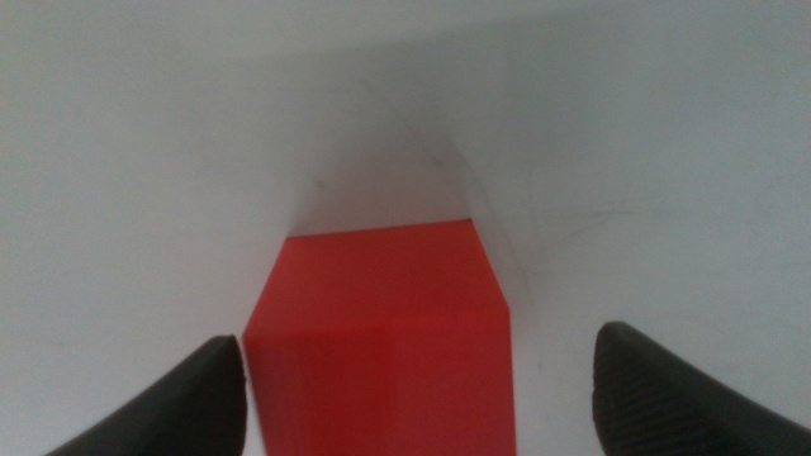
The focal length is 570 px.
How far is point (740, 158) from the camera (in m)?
0.15
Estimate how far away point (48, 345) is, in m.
0.16
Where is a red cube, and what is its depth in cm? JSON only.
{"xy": [380, 332], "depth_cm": 10.5}
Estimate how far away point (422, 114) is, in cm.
14.4
